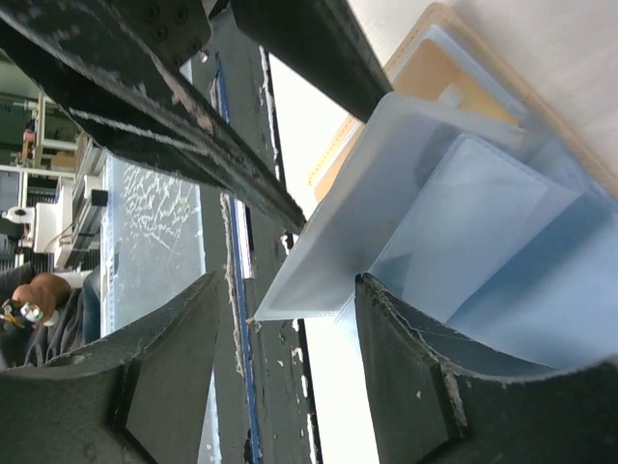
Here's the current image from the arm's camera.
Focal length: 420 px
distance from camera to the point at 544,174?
about 5.0 in
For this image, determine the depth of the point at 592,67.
about 4.9 in
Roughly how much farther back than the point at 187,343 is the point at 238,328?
about 7.2 in
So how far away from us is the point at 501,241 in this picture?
about 5.0 in
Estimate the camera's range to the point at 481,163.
about 4.6 in
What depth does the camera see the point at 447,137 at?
about 4.5 in
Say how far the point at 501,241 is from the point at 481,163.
about 1.0 in
